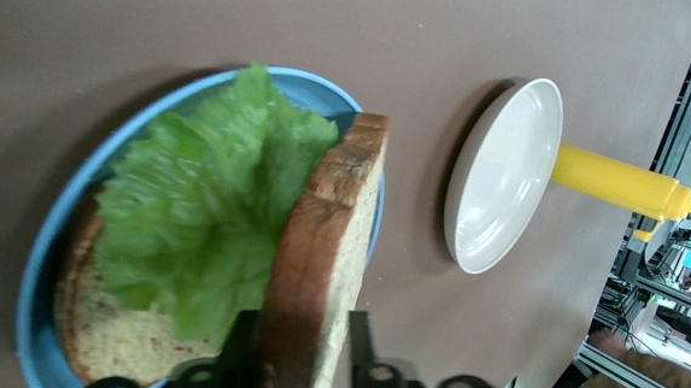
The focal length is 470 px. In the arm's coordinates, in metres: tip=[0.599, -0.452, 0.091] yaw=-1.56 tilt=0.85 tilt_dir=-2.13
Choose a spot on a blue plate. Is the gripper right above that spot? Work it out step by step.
Blue plate: pixel (52, 378)
Where the gripper would land: (257, 297)
Gap right in the picture: about -0.069 m
Gap up in the picture: about -0.034 m
Picture right, in the arm's axes = (cos(yaw), sin(yaw)) = (cos(-1.56), sin(-1.56)) = (0.011, -1.000)
Picture up, in the arm's axes = (-sin(yaw), cos(yaw)) = (1.000, 0.011)
Move = gap right * picture right + gap up * picture up = -0.069 * (0.011, -1.000) + (-0.034) * (1.000, 0.011) = (-0.035, 0.069) m
Target = tip + move = (0.599, -0.452) + (-0.035, 0.069) = (0.564, -0.383) m
Length of the move = sqrt((-0.035)^2 + 0.069^2) = 0.077 m
Lined up (within 0.02 m)? 0.077 >= 0.02, so no
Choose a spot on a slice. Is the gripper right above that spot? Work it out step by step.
Slice: pixel (314, 287)
Where the gripper would land: (257, 297)
Gap right in the picture: about -0.012 m (measured in the arm's xy plane; from this camera angle, the point appears right of the landing spot)
Gap up in the picture: about 0.046 m
Picture right, in the arm's axes = (cos(yaw), sin(yaw)) = (cos(-1.56), sin(-1.56)) = (0.011, -1.000)
Picture up, in the arm's axes = (-sin(yaw), cos(yaw)) = (1.000, 0.011)
Move = gap right * picture right + gap up * picture up = -0.012 * (0.011, -1.000) + 0.046 * (1.000, 0.011) = (0.046, 0.013) m
Target = tip + move = (0.599, -0.452) + (0.046, 0.013) = (0.645, -0.439) m
Length of the move = sqrt(0.046^2 + 0.013^2) = 0.048 m
Lined up (within 0.02 m)? 0.048 >= 0.02, so no
